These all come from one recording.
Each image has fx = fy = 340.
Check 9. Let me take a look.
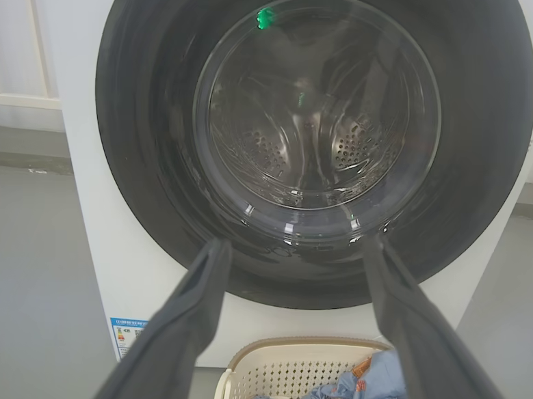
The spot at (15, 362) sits 60.4 centimeters from the camera.
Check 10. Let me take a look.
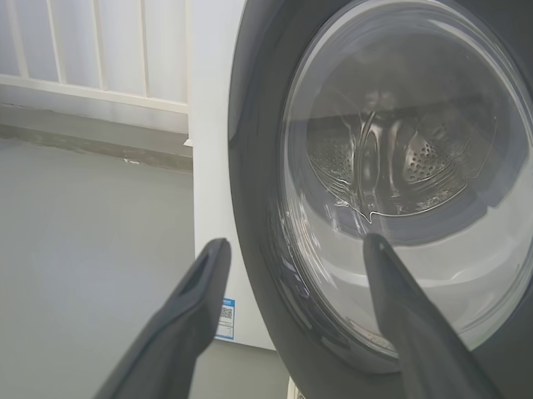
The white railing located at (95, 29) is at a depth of 118.4 centimeters.
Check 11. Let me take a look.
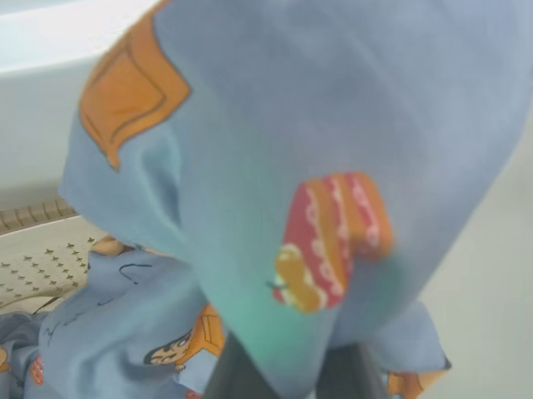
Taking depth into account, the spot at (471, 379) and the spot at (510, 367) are 7.5 centimeters apart.
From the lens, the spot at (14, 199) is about 20.5 centimeters away.
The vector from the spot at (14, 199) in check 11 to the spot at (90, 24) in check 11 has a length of 12.6 centimeters.
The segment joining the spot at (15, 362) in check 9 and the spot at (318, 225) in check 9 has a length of 55.6 centimeters.
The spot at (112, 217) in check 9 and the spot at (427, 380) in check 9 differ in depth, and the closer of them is the spot at (427, 380) in check 9.
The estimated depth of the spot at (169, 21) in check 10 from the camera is 111.4 centimeters.
